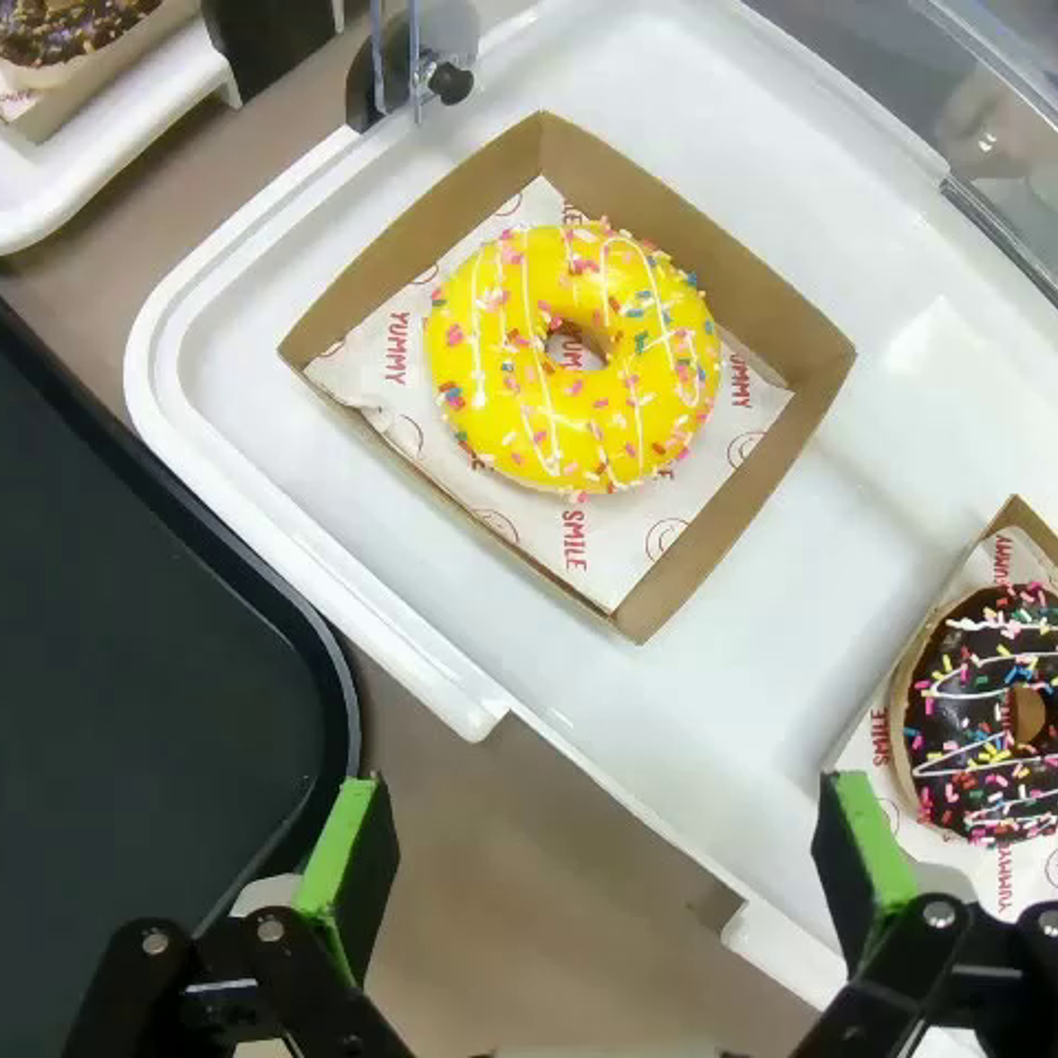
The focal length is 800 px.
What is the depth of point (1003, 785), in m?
0.226
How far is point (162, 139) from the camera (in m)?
0.265
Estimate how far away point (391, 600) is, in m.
0.227
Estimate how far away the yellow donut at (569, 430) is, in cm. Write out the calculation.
Actual size ≈ 8.8 cm
Edges: (432, 373), (719, 345)
Size in pixels = √((719 − 432)² + (373 − 345)²) = 288 px
Depth = focal length × actual size ÷ size in pixels = 800 × 8.8 ÷ 288 = 24.4 cm
